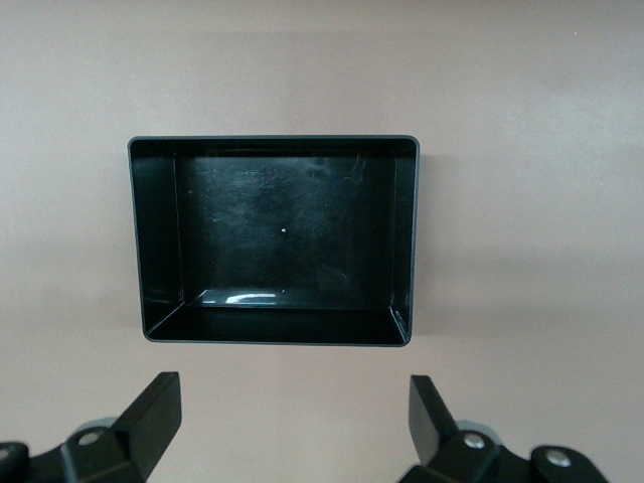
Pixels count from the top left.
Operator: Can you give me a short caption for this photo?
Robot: A robot gripper waits near an empty dark tray on a pale surface.
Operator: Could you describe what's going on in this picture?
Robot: An empty black rectangular tray sits on a plain, pale surface, seen from above. Two dark gripper fingers with metal screws reach in from the bottom corners. Soft shadows and a bright reflection inside the tray show that light is falling on the scene.
Operator: How far off is the spot at pixel column 38, row 205 from the box at pixel column 280, row 239, in inches?
Robot: 13.8
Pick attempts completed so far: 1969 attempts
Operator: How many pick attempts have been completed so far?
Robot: 1969 attempts
Operator: What is the distance between the camera and the spot at pixel column 558, row 327, in inches?
Robot: 21.5
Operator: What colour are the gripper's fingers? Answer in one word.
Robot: Black
